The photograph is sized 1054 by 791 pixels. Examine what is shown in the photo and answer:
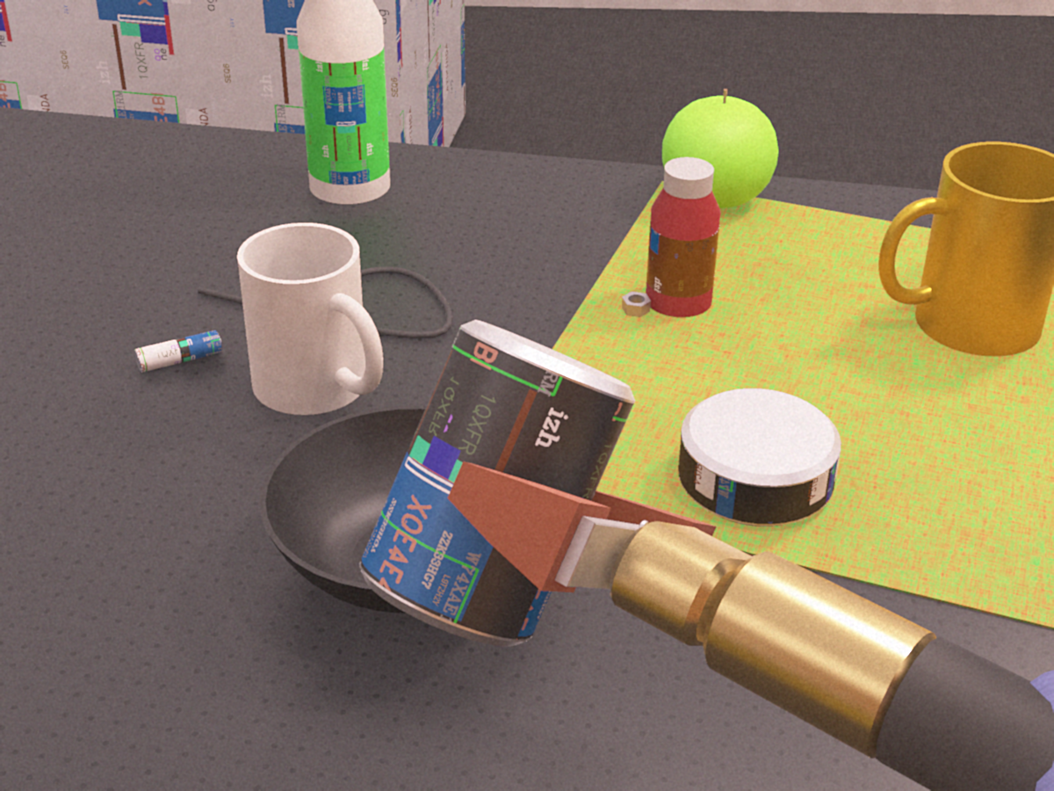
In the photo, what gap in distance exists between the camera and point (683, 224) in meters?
0.93

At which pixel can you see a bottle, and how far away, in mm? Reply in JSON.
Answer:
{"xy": [683, 240], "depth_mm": 934}

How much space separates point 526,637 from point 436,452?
8.2 cm

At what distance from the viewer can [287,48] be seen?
8.103 ft

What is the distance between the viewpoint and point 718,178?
1.04 m

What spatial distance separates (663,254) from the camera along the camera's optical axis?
945 millimetres

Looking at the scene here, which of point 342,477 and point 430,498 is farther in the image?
point 342,477

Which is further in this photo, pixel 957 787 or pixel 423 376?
pixel 423 376

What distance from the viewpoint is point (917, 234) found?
3.473ft

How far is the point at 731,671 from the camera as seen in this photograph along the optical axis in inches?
20.53

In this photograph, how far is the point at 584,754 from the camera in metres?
0.67

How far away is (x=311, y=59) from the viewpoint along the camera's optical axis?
103.1 centimetres

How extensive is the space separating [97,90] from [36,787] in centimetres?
210.8

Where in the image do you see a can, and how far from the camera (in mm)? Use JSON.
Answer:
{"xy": [758, 457], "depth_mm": 790}

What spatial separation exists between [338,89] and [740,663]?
2.085 ft

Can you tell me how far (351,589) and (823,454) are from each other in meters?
0.26

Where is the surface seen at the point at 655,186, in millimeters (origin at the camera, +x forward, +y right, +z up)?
(1116, 95, 154)

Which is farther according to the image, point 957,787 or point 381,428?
point 381,428

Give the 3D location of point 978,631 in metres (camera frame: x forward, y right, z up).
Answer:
(0.738, 0.221, -0.115)
